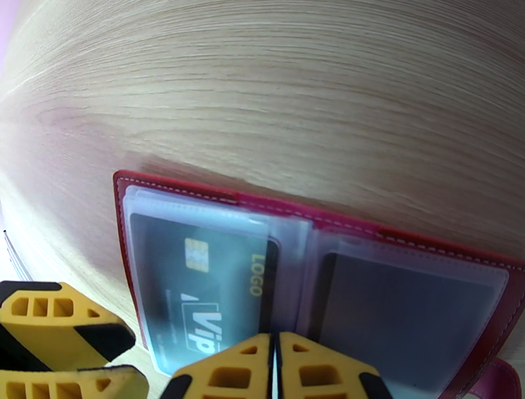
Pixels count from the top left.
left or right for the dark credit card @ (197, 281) left
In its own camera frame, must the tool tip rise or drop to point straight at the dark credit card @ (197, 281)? up
